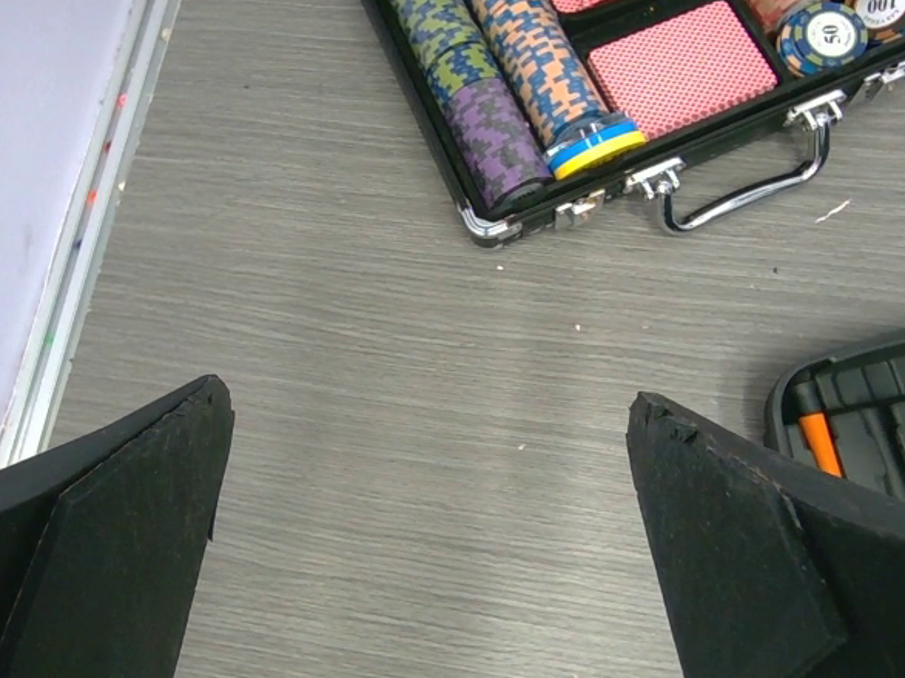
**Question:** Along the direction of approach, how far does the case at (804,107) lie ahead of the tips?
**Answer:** 23.2 cm

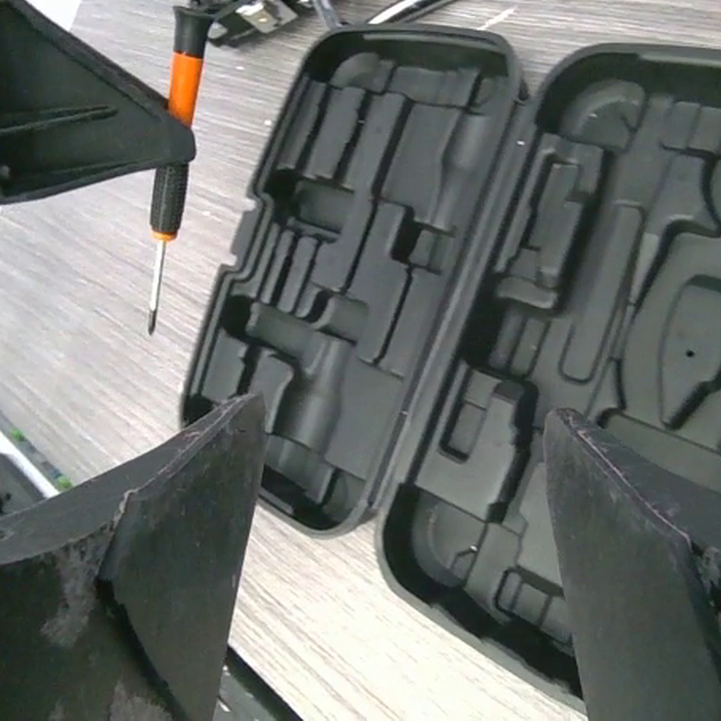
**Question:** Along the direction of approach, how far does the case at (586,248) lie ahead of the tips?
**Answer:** 13.8 cm

